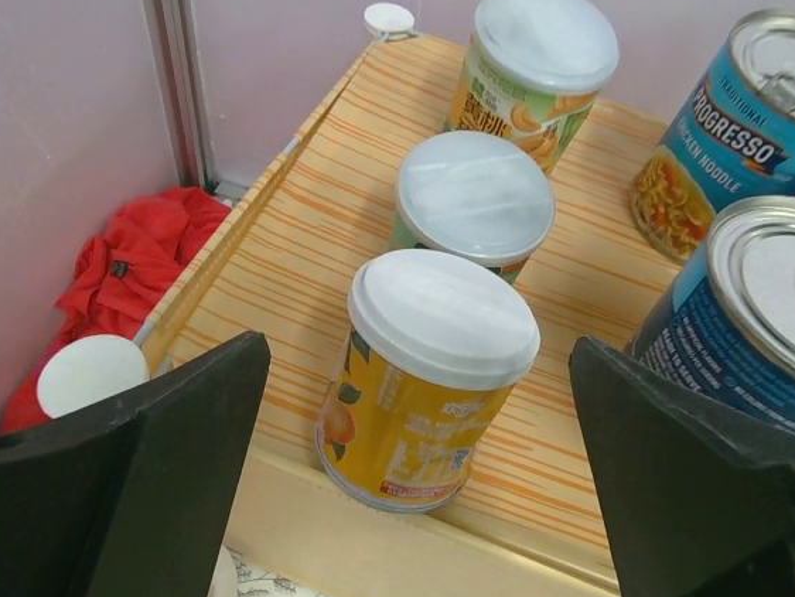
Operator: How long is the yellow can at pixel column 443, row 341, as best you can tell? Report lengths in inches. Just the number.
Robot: 3.7
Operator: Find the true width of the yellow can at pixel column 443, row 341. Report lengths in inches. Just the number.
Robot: 2.1
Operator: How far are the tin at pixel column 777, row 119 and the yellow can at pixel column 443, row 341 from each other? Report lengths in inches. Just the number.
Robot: 7.2
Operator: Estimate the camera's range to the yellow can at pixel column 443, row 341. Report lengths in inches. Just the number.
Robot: 6.5
